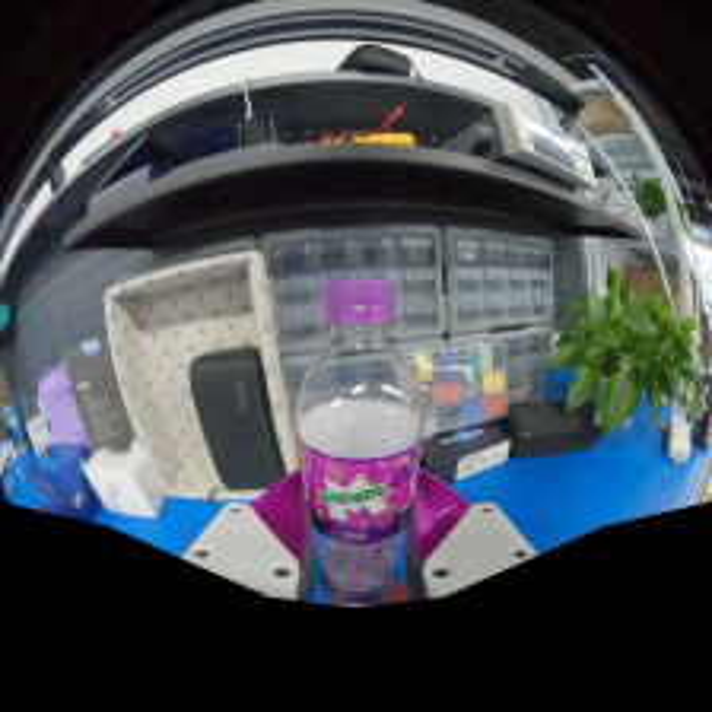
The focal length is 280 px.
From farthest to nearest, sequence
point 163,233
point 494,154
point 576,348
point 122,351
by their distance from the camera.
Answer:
point 163,233, point 576,348, point 122,351, point 494,154

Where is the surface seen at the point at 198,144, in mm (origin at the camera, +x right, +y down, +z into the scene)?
(-281, -374, 316)

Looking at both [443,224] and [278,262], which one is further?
[443,224]

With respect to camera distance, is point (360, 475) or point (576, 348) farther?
point (576, 348)

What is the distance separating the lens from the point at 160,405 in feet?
1.25

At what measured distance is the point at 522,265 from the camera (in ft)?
1.48

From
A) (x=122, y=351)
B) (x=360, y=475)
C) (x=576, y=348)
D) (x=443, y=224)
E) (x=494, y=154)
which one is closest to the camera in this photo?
(x=360, y=475)

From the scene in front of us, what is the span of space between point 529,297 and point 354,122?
20.65 inches

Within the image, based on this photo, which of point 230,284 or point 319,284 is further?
point 319,284

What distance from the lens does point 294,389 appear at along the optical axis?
0.43 metres

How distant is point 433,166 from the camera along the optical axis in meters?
0.26

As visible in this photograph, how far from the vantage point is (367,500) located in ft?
0.32

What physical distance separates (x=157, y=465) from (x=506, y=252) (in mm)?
713

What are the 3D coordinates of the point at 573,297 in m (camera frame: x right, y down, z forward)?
(0.697, -0.185, 0.673)

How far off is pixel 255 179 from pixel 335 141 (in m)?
0.12

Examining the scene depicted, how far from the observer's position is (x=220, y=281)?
353 millimetres

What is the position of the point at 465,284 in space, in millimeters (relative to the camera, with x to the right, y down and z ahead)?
(186, -121, 441)

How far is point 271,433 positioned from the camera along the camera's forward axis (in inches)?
13.72

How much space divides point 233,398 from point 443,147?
20.50 inches

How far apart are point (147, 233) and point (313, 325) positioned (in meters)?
0.39

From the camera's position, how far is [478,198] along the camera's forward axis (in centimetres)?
41.3

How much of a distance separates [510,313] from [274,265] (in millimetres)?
427

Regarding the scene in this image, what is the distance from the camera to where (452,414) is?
42.2 centimetres
